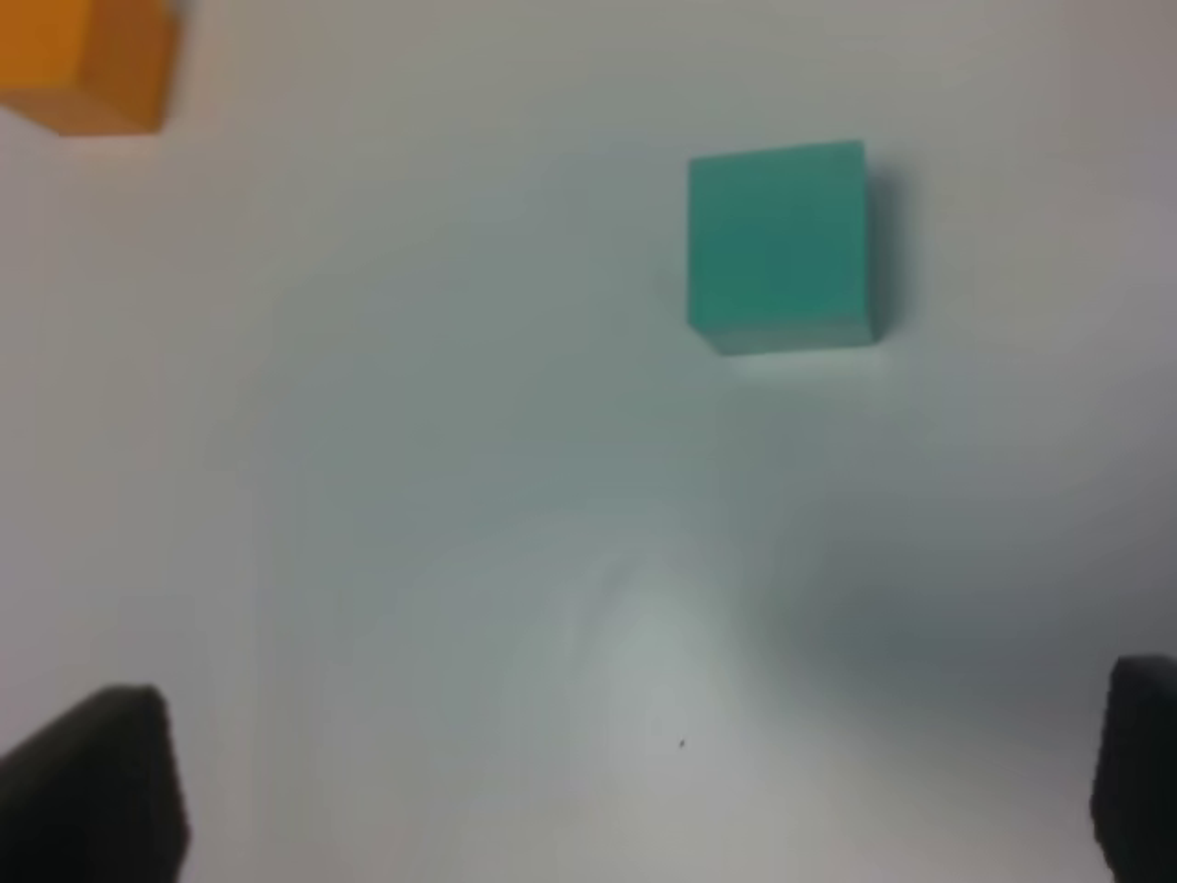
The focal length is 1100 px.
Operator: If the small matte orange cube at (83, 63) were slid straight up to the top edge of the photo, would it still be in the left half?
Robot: Yes.
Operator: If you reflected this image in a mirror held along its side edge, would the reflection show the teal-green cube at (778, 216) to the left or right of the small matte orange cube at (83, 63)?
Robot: Left.
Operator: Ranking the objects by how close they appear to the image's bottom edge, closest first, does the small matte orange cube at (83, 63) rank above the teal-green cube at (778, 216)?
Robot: No.
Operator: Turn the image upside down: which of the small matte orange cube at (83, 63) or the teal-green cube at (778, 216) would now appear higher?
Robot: The teal-green cube.
